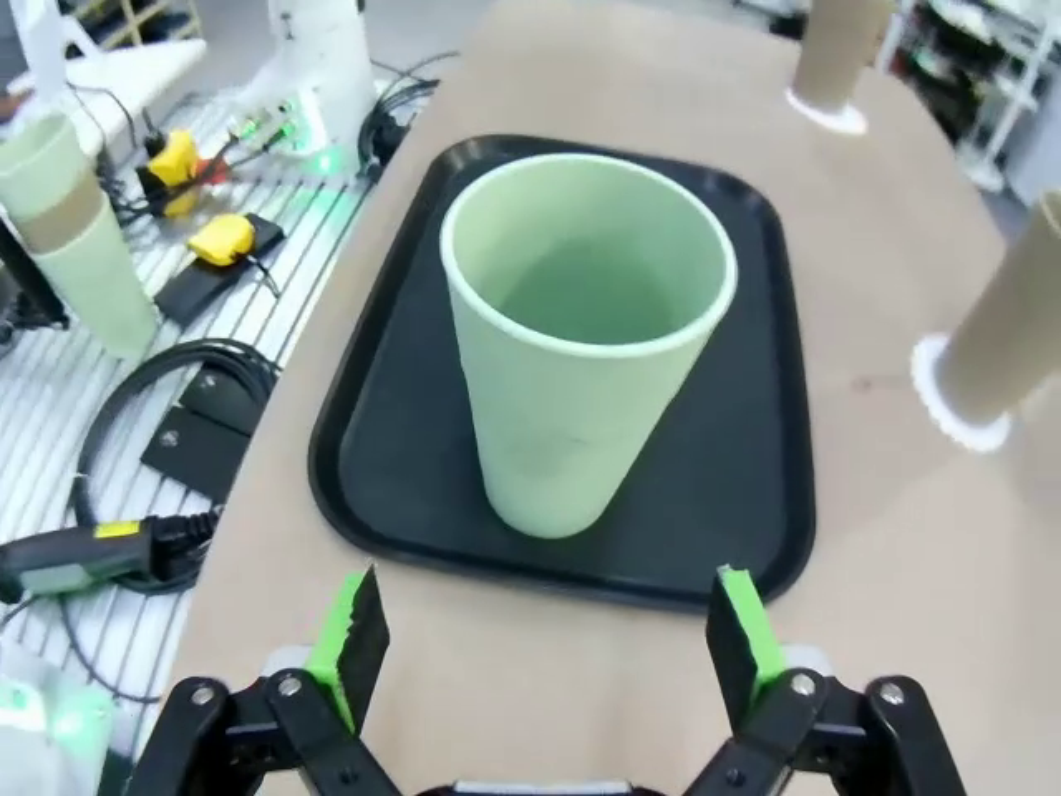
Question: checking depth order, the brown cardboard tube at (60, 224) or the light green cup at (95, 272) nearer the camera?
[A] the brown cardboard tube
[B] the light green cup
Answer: A

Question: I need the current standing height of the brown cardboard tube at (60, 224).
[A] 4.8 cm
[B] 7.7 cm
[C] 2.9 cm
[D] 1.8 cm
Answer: A

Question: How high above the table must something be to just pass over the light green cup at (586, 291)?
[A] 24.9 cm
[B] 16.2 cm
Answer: B

